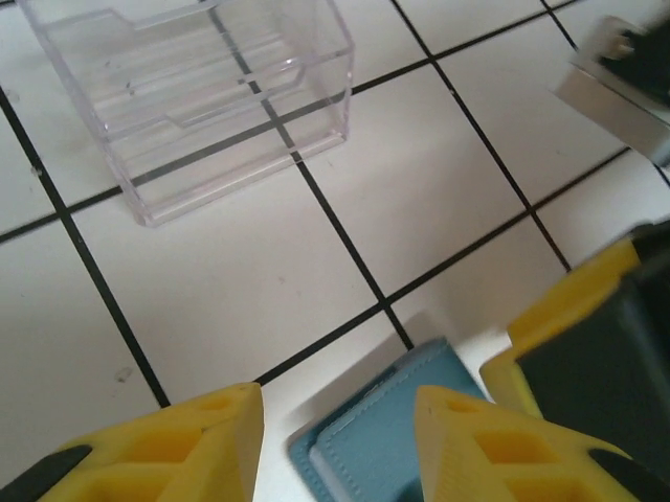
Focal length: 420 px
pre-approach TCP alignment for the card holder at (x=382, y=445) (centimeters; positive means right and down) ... [+1.7, +6.4]
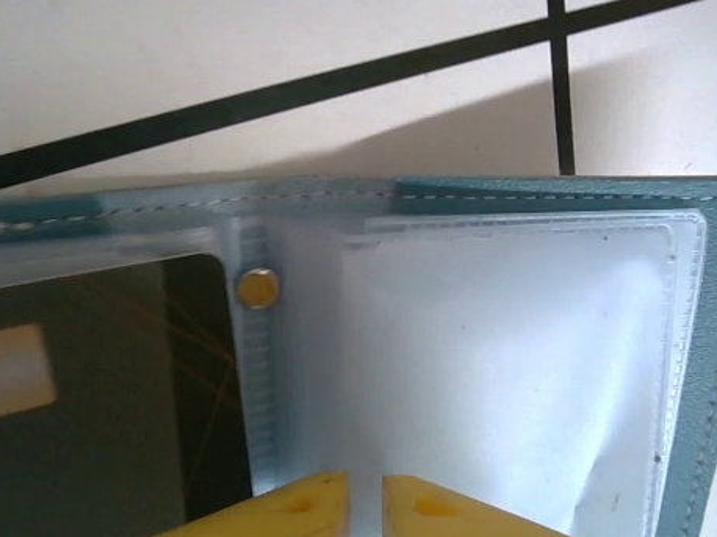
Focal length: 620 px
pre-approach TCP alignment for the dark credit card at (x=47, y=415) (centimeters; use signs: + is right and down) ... [-4.0, -2.2]
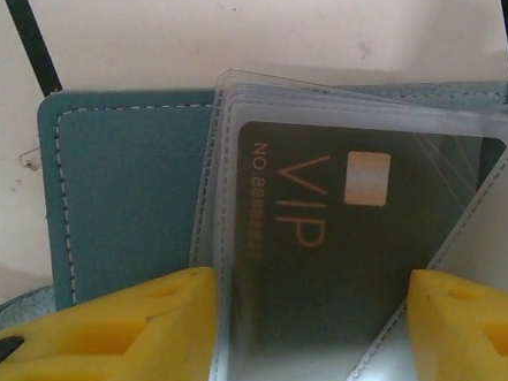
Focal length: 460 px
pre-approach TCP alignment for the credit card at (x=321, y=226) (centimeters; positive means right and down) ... [+0.1, -1.2]
